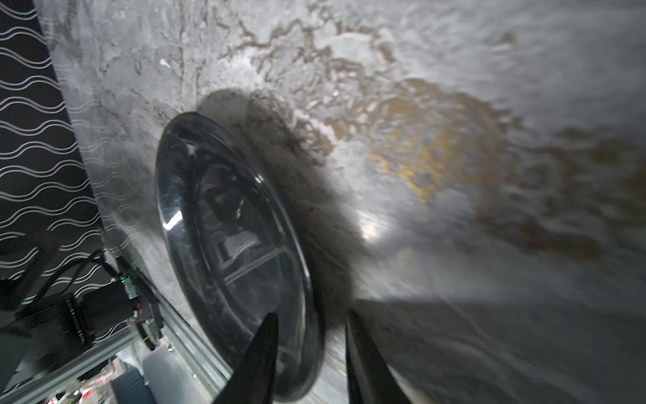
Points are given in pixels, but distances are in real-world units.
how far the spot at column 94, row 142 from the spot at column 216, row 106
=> I get 38.4 centimeters.
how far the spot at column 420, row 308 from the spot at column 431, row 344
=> I get 1.2 centimeters.
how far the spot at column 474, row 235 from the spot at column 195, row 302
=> I get 17.9 centimeters.
